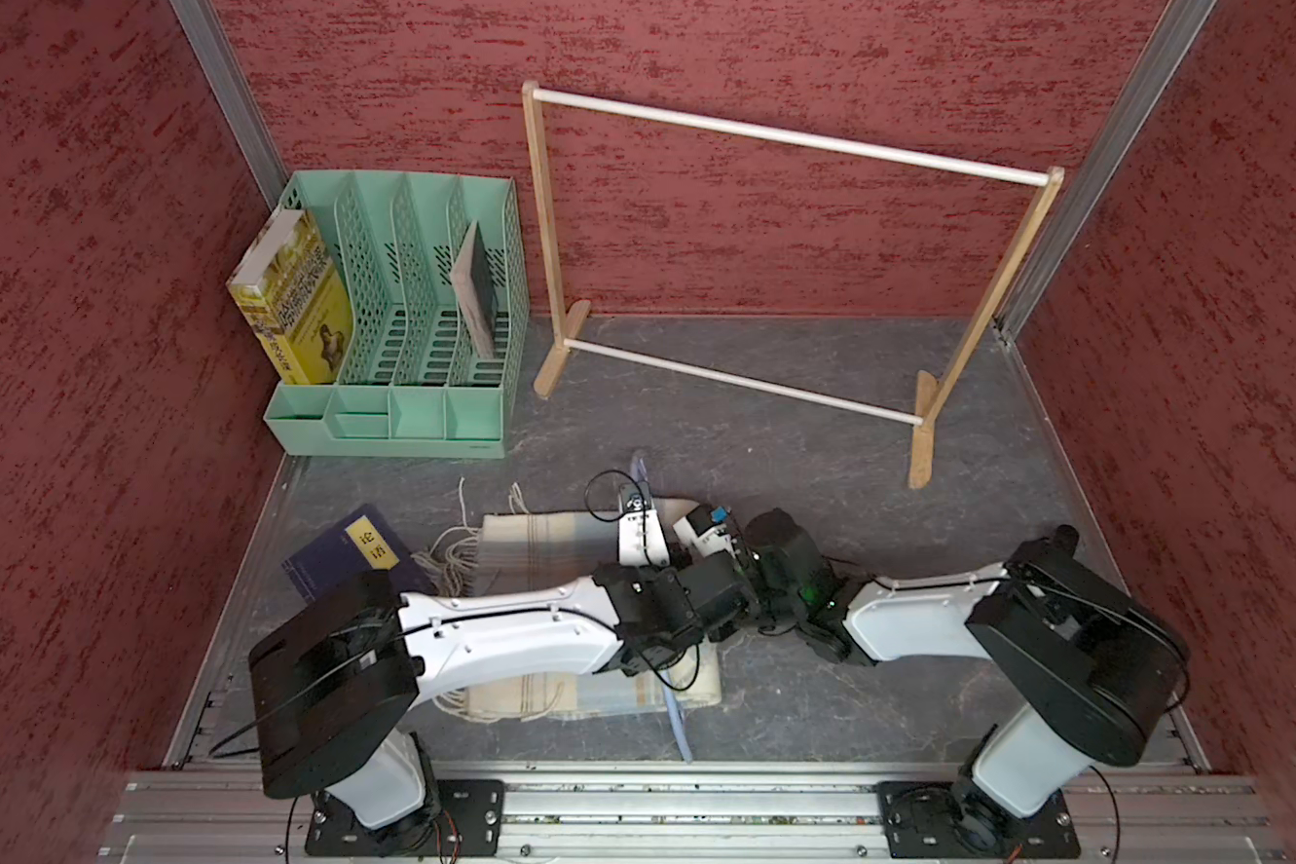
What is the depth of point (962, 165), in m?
0.764
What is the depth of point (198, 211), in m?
0.887
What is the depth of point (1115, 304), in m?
1.009
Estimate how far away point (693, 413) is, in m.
1.113
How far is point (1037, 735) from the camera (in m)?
0.547
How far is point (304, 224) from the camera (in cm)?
98.3
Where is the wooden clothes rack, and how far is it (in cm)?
(569, 317), 122.5 cm
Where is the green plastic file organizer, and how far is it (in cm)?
(416, 391), 101.3 cm
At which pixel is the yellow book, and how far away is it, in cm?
(288, 287), 95.7 cm
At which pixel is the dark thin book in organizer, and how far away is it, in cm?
(471, 279), 103.2 cm
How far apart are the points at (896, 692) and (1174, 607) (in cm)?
38.2
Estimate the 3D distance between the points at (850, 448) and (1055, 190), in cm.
46.5
